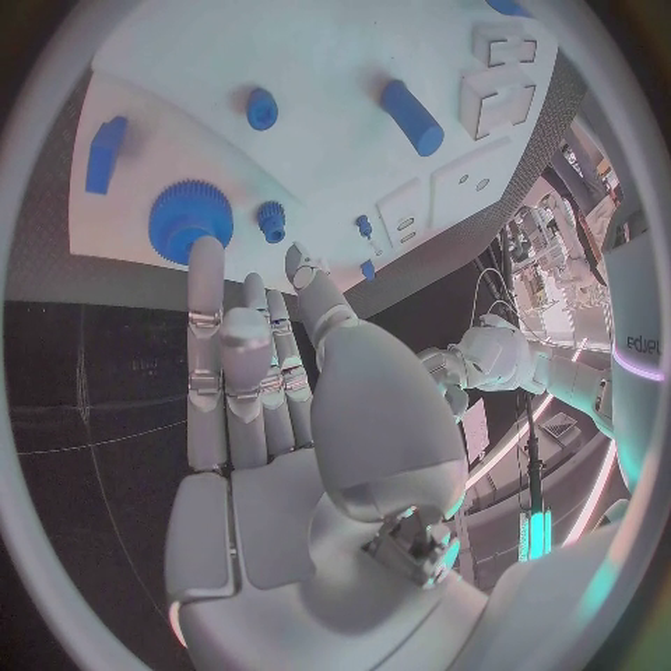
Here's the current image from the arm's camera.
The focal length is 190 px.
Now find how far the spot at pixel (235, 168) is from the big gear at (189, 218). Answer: Measured point to point, the big gear at (189, 218) and the spot at pixel (235, 168) are 39 millimeters apart.
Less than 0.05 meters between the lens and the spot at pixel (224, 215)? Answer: no
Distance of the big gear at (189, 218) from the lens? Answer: From the viewpoint of this photo, the big gear at (189, 218) is 87 millimeters away.
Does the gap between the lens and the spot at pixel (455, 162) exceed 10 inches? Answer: no
